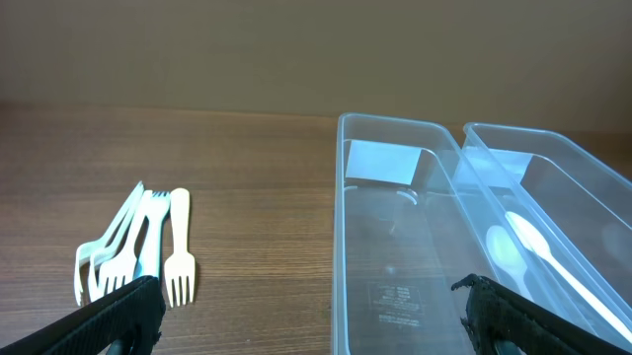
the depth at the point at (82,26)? ~19.6 inches
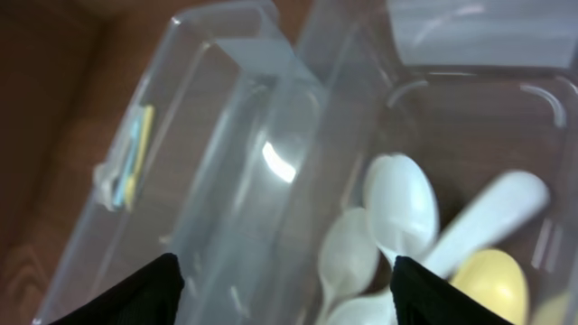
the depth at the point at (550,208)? ~6.0 inches
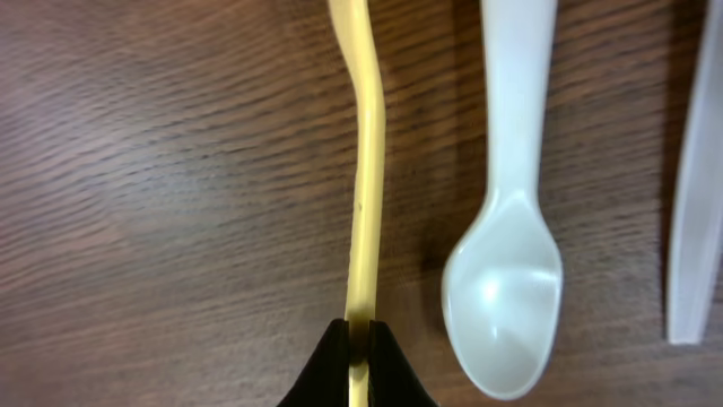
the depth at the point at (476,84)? ~3.8 inches
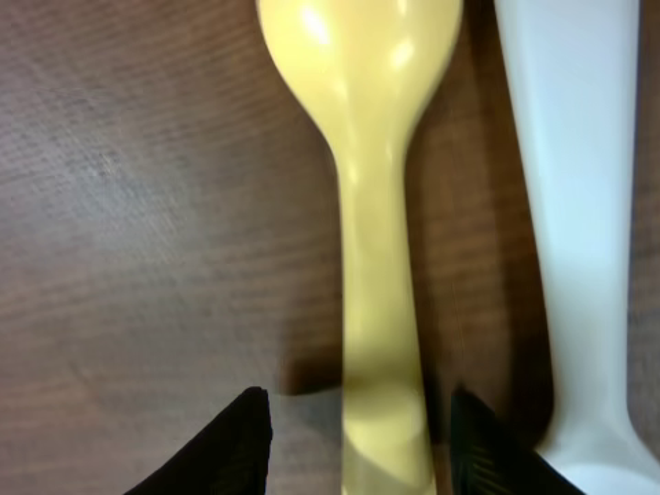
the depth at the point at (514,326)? ~3.5 inches
